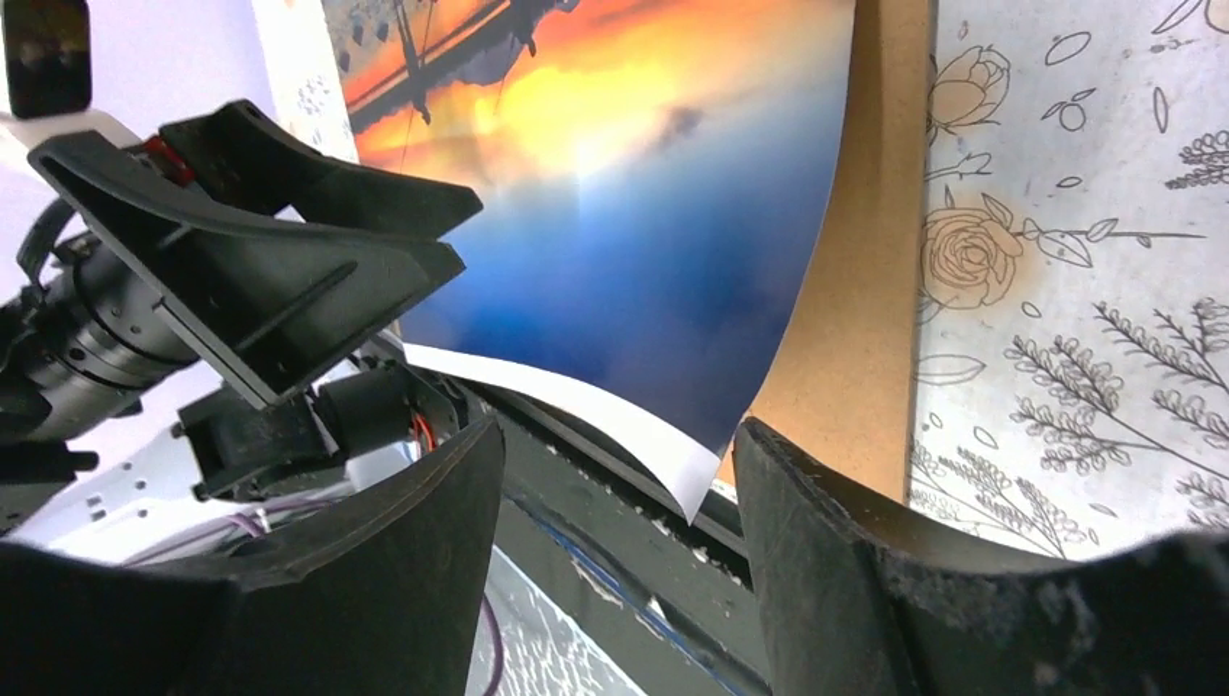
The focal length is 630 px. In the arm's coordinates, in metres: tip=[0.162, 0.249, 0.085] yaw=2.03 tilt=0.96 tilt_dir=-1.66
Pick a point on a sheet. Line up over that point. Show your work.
Sheet: pixel (629, 116)
Spot straight below the gripper: (820, 343)
Error right in the picture ≈ -0.087 m
Error up in the picture ≈ 0.062 m
Picture right, in the arm's axes = (cos(yaw), sin(yaw)) = (cos(2.03), sin(2.03)) = (-0.443, 0.896)
Picture up, in the arm's axes = (-sin(yaw), cos(yaw)) = (-0.896, -0.443)
Move = error right × picture right + error up × picture up = -0.087 × (-0.443, 0.896) + 0.062 × (-0.896, -0.443) = (-0.017, -0.105) m
Goal = tip + move = (0.162, 0.249) + (-0.017, -0.105) = (0.145, 0.144) m
Distance to move = √((-0.017)² + (-0.105)²) = 0.106 m
Lined up before moving (within 0.02 m)? 0.106 ≥ 0.02, so no
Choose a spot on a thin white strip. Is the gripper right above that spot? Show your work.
Thin white strip: pixel (671, 456)
Spot straight below the gripper: (820, 343)
Error right in the picture ≈ -0.061 m
Error up in the picture ≈ -0.071 m
Picture right, in the arm's axes = (cos(yaw), sin(yaw)) = (cos(2.03), sin(2.03)) = (-0.443, 0.896)
Picture up, in the arm's axes = (-sin(yaw), cos(yaw)) = (-0.896, -0.443)
Move = error right × picture right + error up × picture up = -0.061 × (-0.443, 0.896) + (-0.071) × (-0.896, -0.443) = (0.091, -0.023) m
Goal = tip + move = (0.162, 0.249) + (0.091, -0.023) = (0.253, 0.226) m
Distance to move = √(0.091² + (-0.023)²) = 0.094 m
Lined up (within 0.02 m)? 0.094 ≥ 0.02, so no
